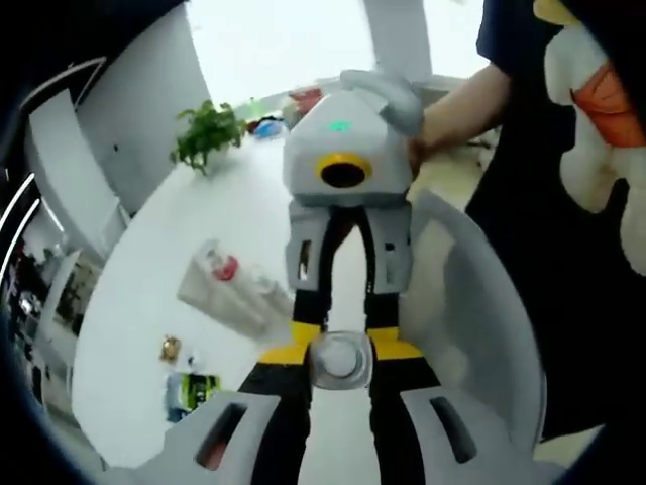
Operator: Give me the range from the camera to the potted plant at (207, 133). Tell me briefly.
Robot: About 28.0 inches from the camera.
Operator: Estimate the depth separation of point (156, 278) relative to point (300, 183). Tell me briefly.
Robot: About 14.2 inches.
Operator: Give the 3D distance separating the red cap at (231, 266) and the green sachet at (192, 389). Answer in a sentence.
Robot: It's about 10.4 inches.
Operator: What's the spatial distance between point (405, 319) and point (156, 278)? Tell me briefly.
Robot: Estimated: 25.6 inches.
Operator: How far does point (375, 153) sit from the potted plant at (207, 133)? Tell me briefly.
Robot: roughly 35.9 inches
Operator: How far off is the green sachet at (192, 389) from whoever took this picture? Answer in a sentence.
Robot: It's roughly 10.4 inches from the lens.
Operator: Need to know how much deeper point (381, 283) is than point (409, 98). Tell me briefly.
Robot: 1.9 inches more distance.
